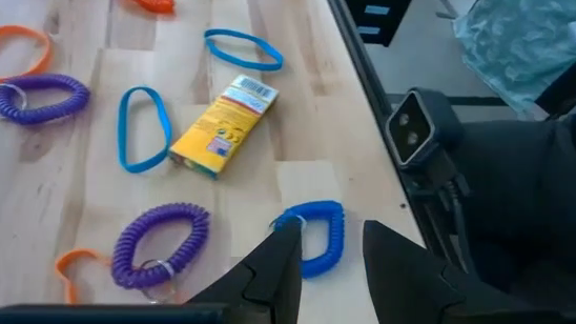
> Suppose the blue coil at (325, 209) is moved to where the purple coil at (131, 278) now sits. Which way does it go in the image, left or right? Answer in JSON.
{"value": "left"}
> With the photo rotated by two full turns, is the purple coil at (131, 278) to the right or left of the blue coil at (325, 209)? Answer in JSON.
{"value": "left"}
